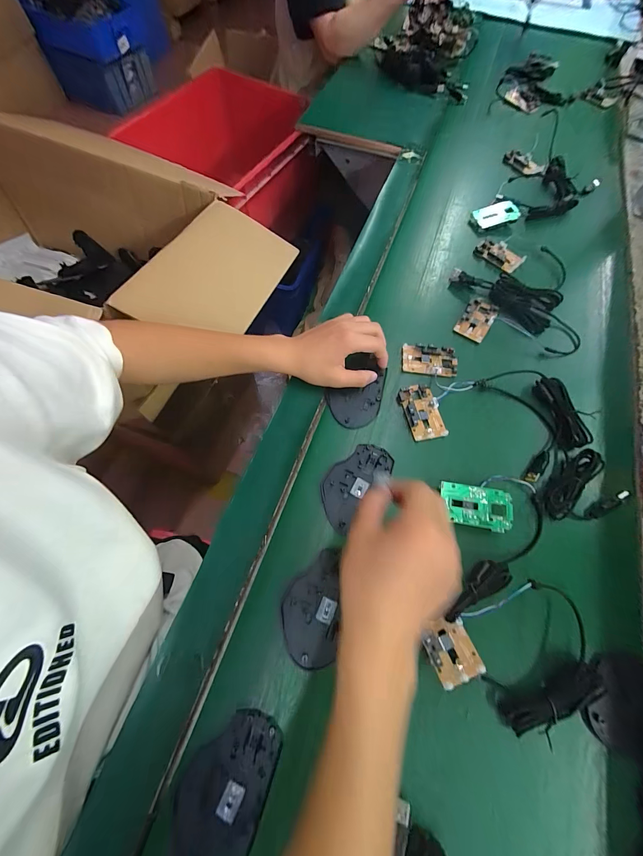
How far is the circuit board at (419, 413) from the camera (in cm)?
40.9
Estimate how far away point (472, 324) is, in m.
0.475
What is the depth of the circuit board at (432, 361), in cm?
44.6
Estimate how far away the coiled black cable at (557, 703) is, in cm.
29.1
